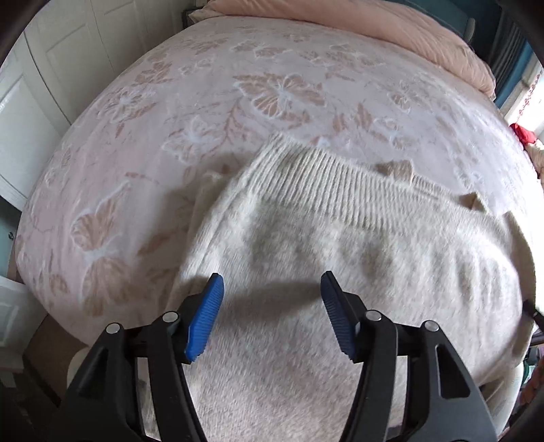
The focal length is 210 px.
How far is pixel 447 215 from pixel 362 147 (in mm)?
129

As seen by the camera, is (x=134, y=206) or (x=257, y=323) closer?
(x=257, y=323)

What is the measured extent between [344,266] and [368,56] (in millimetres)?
573

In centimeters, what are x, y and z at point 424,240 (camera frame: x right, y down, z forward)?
(12.9, 1.6, 14.1)

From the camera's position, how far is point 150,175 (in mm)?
186

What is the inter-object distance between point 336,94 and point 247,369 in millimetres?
349

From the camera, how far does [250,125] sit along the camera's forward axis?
0.731ft

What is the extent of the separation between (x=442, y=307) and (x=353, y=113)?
261 mm

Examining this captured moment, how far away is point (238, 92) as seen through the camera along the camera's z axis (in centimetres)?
25.2

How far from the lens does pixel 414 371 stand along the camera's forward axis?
0.155 ft

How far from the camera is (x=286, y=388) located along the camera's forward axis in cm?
9.8

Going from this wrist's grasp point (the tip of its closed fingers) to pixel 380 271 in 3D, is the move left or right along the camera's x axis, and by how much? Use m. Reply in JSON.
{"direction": "right", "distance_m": 0.075}

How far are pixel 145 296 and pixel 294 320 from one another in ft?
0.39

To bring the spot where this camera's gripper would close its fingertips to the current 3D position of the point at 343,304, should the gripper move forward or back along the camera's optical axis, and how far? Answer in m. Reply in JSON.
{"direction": "back", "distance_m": 0.048}

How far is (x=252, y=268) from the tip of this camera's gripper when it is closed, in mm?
13

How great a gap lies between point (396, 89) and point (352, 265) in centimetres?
40.6

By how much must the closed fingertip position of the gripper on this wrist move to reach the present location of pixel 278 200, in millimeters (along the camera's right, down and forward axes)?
(5, -49, 17)

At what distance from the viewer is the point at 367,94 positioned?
281 mm

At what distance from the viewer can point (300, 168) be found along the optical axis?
16.0 cm

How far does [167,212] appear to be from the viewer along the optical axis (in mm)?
171

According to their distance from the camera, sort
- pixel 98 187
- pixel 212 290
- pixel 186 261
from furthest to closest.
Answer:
1. pixel 98 187
2. pixel 186 261
3. pixel 212 290

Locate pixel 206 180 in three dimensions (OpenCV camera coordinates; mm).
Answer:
(-51, -32, 156)

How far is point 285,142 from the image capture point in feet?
0.57

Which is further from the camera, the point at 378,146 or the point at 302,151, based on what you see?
the point at 378,146

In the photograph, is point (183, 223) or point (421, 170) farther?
point (421, 170)

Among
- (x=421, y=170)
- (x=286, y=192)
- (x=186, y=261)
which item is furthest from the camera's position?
(x=421, y=170)

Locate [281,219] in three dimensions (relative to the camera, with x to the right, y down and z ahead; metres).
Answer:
(0.007, -0.001, 0.143)
